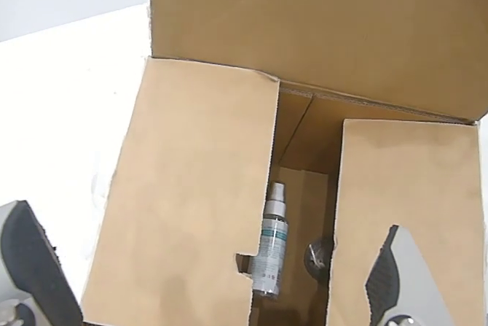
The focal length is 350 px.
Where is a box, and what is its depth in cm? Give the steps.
Position in the image: (320, 57)
Endpoints: (121, 149), (483, 224)
Size in the image = √((483 - 121)² + (224 - 149)²) = 370 px
True size ≈ 30.8 cm
Distance = focal length × true size / size in the image = 350 × 30.8 / 370 = 29.1 cm
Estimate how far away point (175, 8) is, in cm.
27.0
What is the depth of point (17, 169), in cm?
43.9
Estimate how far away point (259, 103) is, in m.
0.296
